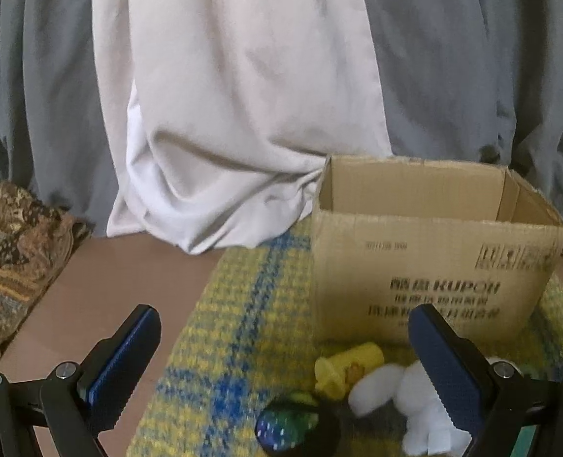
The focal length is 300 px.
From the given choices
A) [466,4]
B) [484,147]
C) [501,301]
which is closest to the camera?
[501,301]

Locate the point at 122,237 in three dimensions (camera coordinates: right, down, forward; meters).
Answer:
(-0.306, 0.020, 0.528)

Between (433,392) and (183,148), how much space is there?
40.3cm

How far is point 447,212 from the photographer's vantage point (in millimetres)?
336

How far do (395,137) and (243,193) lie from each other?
27.0cm

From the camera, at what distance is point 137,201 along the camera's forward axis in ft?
1.581

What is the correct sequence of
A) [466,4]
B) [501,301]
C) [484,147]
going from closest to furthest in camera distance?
[501,301], [466,4], [484,147]

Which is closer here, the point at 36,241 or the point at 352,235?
the point at 352,235

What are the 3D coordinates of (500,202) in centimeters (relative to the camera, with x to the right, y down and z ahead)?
(27.3, -3.0, 30.8)

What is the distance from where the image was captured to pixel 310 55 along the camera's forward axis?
355mm

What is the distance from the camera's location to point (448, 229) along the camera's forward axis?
7.84 inches

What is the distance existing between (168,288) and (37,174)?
1.499 feet

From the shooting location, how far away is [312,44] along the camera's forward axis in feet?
1.133

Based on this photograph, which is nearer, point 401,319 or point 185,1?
point 401,319

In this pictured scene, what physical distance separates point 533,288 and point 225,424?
0.990 feet

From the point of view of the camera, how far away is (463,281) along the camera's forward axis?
0.716 feet

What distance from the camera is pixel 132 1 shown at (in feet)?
0.898

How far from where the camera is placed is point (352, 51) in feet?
1.330

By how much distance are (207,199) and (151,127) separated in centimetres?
13.8

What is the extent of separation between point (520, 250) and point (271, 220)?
1.145 ft

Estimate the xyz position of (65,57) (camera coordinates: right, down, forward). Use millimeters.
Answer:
(-422, -327, 407)

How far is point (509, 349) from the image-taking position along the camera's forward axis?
0.792 ft

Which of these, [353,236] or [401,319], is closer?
[353,236]
